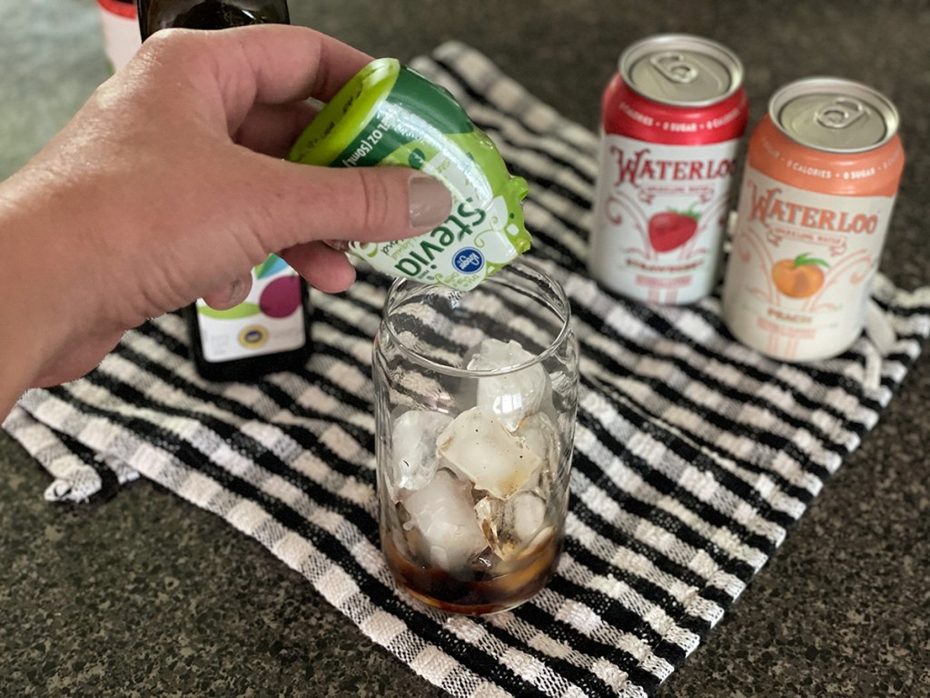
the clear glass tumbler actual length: 12cm
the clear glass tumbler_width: 7cm
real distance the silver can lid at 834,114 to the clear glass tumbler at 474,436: 23cm
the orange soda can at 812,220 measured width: 6cm
